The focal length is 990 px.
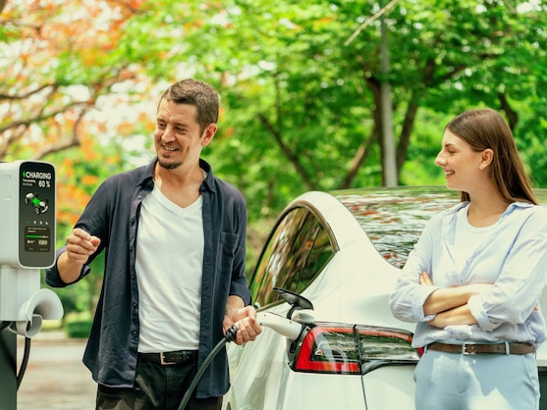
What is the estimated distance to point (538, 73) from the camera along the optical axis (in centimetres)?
1168

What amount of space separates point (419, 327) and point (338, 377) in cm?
29

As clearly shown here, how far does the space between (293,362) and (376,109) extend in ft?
37.2

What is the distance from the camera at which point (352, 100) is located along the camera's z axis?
1505 centimetres

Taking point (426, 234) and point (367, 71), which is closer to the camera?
point (426, 234)

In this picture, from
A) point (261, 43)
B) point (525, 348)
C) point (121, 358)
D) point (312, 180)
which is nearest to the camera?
point (525, 348)

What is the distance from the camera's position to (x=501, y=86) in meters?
12.2

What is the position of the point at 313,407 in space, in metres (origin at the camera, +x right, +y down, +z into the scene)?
(0.12, 0.62, 3.02)

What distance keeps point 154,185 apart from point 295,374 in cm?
88

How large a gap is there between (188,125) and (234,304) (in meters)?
0.67

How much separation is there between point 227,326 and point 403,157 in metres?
11.6

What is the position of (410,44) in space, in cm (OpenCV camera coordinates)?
(174, -203, 1250)

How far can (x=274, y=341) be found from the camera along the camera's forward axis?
350 cm

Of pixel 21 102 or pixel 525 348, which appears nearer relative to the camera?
pixel 525 348

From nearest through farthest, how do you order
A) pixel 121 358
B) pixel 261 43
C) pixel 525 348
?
pixel 525 348
pixel 121 358
pixel 261 43

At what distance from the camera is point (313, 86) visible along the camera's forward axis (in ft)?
48.6

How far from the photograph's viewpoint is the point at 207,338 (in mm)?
3401

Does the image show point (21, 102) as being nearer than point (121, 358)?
No

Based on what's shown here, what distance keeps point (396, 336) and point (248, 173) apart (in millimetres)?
15533

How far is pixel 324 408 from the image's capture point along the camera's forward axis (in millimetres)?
3006

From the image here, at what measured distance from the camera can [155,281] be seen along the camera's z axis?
339 centimetres

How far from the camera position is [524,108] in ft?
47.1

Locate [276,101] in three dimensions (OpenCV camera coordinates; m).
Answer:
(0.05, -1.65, 15.73)
